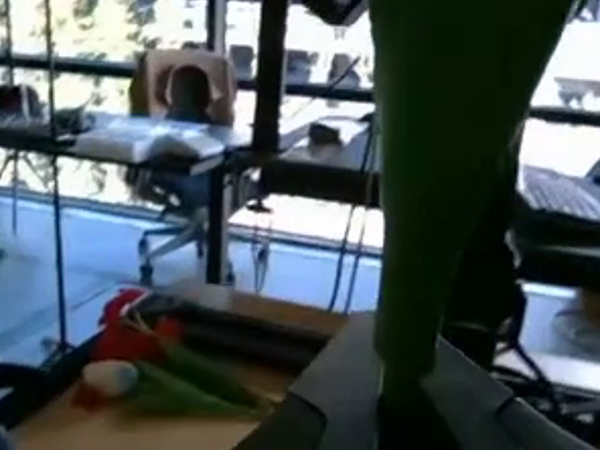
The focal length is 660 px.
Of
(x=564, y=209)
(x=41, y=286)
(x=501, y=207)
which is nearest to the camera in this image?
(x=501, y=207)

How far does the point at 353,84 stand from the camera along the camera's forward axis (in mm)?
3484

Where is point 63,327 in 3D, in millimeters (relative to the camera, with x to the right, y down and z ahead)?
(-909, 395, 2526)

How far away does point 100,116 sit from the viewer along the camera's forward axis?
2.503 meters

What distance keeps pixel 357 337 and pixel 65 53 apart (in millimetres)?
4084

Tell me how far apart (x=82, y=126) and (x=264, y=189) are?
147.6 centimetres

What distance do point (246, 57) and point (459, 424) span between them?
12.006 ft

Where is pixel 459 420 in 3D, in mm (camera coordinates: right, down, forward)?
(17, 21, 69)

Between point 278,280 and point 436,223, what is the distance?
302.6cm

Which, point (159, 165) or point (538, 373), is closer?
point (538, 373)

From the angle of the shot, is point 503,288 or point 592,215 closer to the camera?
point 503,288

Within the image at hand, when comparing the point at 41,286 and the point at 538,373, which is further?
the point at 41,286

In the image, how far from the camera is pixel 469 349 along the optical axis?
63.0 cm

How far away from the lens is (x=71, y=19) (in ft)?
12.291

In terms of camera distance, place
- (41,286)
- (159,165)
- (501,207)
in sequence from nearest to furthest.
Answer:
(501,207) → (159,165) → (41,286)

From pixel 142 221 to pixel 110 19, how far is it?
115.9 centimetres

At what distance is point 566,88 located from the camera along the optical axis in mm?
3221

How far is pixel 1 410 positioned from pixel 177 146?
62.40 inches

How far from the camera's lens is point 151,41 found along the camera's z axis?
3.668 meters

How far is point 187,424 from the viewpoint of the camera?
1.942 ft

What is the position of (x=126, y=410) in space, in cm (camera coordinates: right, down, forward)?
(-16.0, 17.1, 60.5)

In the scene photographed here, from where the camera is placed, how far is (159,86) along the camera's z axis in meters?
3.269

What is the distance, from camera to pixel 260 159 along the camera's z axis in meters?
1.074
